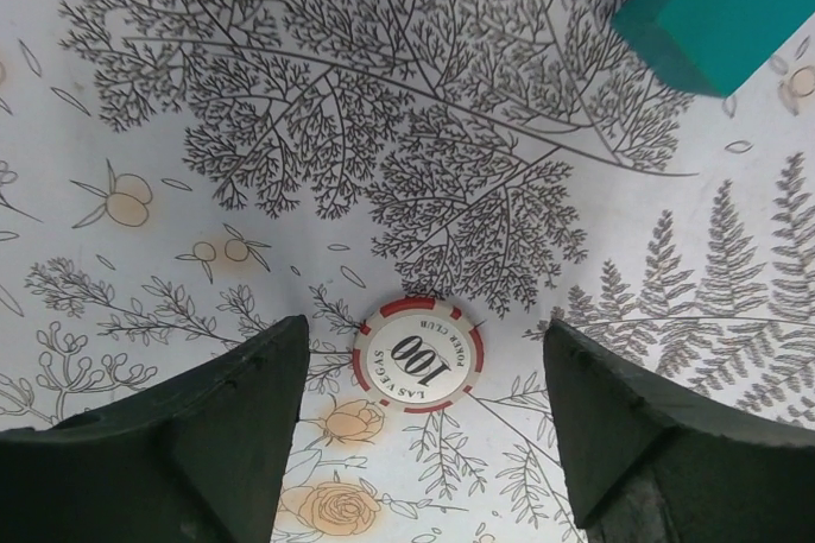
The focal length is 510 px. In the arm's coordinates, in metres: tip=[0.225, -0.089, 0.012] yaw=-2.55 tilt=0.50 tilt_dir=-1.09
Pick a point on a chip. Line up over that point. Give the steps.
Chip: pixel (417, 347)
Going straight down, the gripper lands at: (420, 319)
Offset right in the image ~ 0.000 m
Offset up in the image ~ -0.009 m
Image right, in the arm's axes = (cos(yaw), sin(yaw)) = (cos(-2.55), sin(-2.55)) = (-0.830, -0.558)
Image up, in the arm's axes = (-sin(yaw), cos(yaw)) = (0.558, -0.830)
Move = offset right * image right + offset up * image up = 0.000 * (-0.830, -0.558) + (-0.009) * (0.558, -0.830) = (-0.005, 0.007) m
New position = tip + move = (0.225, -0.089) + (-0.005, 0.007) = (0.220, -0.082) m
Distance to move = sqrt((-0.005)**2 + 0.007**2) = 0.009 m
Lined up already (within 0.02 m)? 0.009 < 0.02, so yes
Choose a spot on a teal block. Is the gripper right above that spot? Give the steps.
Teal block: pixel (705, 23)
Going straight down, the gripper lands at: (420, 319)
Offset right in the image ~ 0.056 m
Offset up in the image ~ 0.080 m
Image right, in the arm's axes = (cos(yaw), sin(yaw)) = (cos(-2.55), sin(-2.55)) = (-0.830, -0.558)
Image up, in the arm's axes = (-sin(yaw), cos(yaw)) = (0.558, -0.830)
Move = offset right * image right + offset up * image up = 0.056 * (-0.830, -0.558) + 0.080 * (0.558, -0.830) = (-0.002, -0.098) m
New position = tip + move = (0.225, -0.089) + (-0.002, -0.098) = (0.223, -0.187) m
Distance to move = sqrt((-0.002)**2 + (-0.098)**2) = 0.098 m
Lined up (within 0.02 m)? 0.098 >= 0.02, so no
